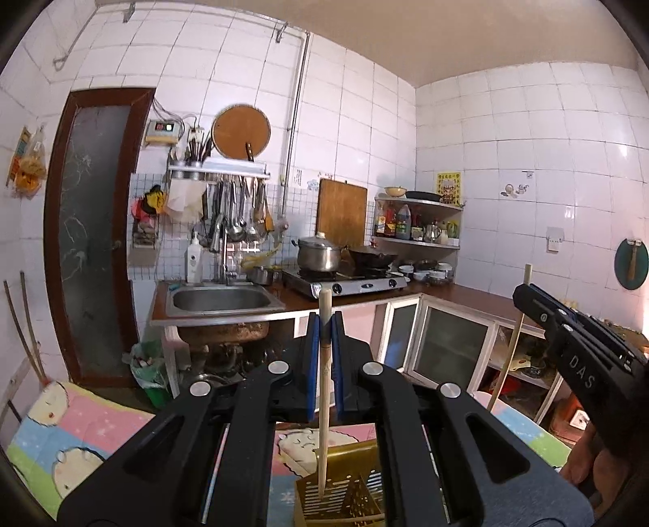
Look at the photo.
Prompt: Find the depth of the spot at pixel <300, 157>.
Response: around 1.59 m

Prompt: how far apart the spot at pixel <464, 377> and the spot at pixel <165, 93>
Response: around 2.52 m

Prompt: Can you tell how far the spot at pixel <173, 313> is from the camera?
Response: around 0.83 m

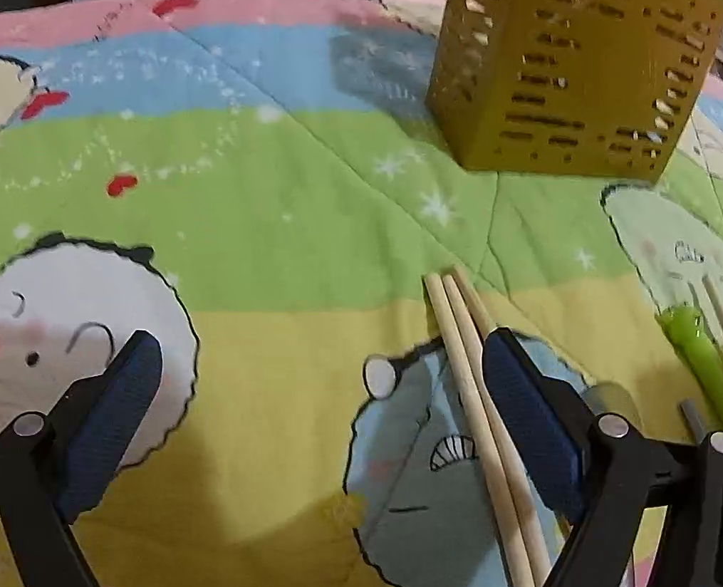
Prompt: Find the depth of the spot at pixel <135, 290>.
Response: around 0.14 m

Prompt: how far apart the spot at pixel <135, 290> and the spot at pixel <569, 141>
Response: around 0.22 m

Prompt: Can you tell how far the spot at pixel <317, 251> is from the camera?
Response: around 0.17 m

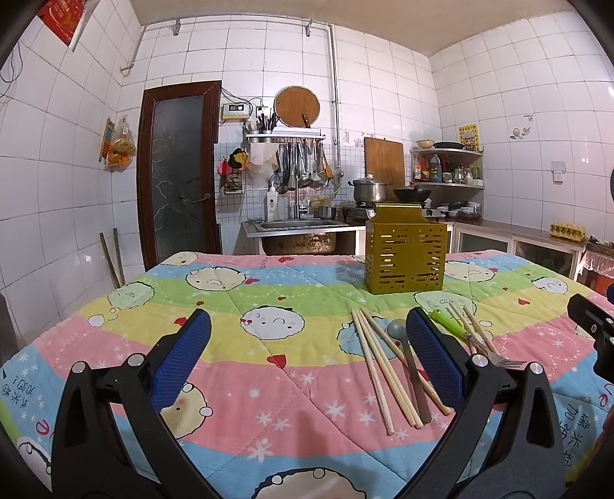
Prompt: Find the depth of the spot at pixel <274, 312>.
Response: around 0.36 m

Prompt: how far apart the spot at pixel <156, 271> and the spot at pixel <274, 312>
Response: around 0.35 m

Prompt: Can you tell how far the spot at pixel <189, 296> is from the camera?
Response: around 0.39 m

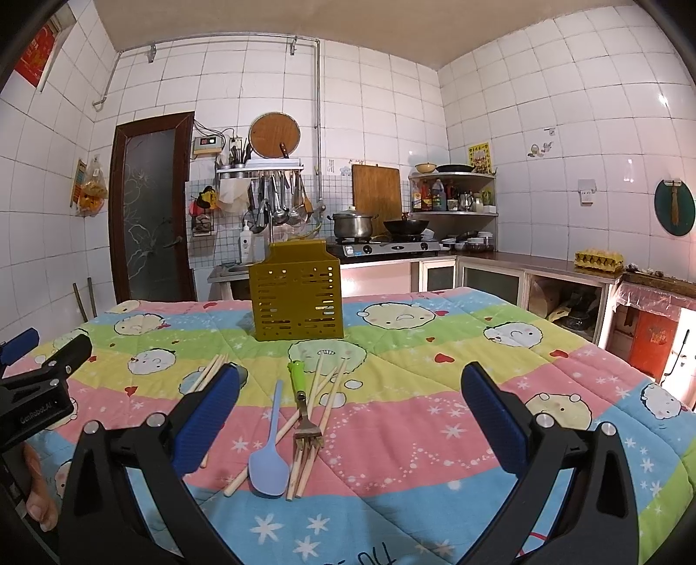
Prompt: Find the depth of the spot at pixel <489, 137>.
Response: around 1.84 m

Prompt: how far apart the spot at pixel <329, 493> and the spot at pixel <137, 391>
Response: around 0.28 m

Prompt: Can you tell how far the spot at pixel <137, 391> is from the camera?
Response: around 0.25 m

